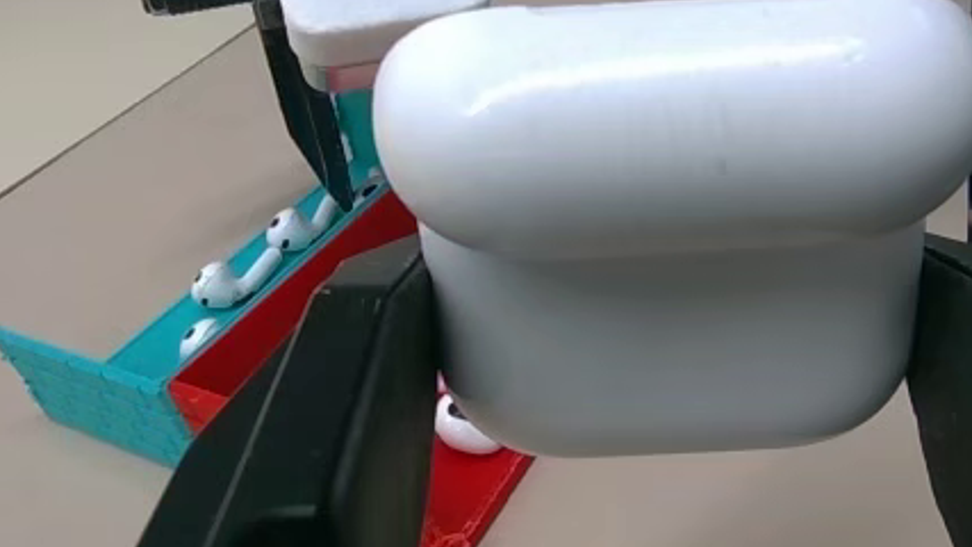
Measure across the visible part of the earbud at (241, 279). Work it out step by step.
True span ~ 2.5 cm
Edge pixels: (191, 293), (274, 270)
Apparent span = sqrt((274 - 191)**2 + (293 - 270)**2) = 86 px
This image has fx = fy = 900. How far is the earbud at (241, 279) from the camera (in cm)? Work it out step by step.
Depth = focal length * true span / apparent span = 900 * 2.5 / 86 = 26.2 cm
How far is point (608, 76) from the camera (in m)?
0.071
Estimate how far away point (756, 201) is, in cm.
7.3
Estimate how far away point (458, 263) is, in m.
0.084
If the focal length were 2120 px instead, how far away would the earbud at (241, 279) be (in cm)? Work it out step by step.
Depth = focal length * true span / apparent span = 2120 * 2.5 / 86 = 61.6 cm
